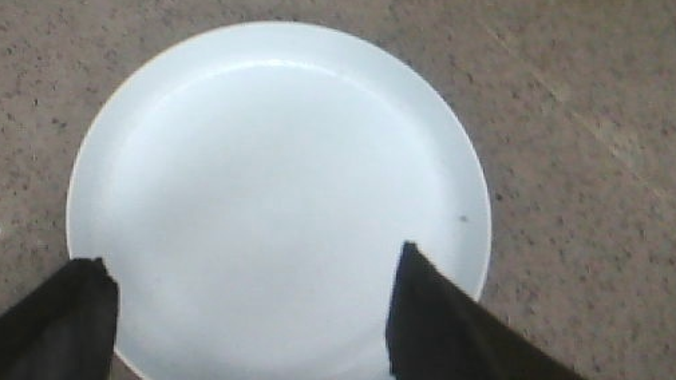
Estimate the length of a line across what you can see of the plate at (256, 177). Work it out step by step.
Actual size ≈ 18.1 cm
Opposite edges: (142, 378), (404, 65)
Size in pixels = sqrt((404 - 142)^2 + (378 - 65)^2) = 408 px
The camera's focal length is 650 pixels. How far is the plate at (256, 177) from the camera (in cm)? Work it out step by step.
Distance = focal length * actual size / size in pixels = 650 * 18.1 / 408 = 28.8 cm
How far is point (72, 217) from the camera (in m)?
0.275
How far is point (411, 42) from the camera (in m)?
0.335
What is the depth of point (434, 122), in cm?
30.6
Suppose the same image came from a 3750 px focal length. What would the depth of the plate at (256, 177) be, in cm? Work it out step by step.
Distance = focal length * actual size / size in pixels = 3750 * 18.1 / 408 = 166.4 cm
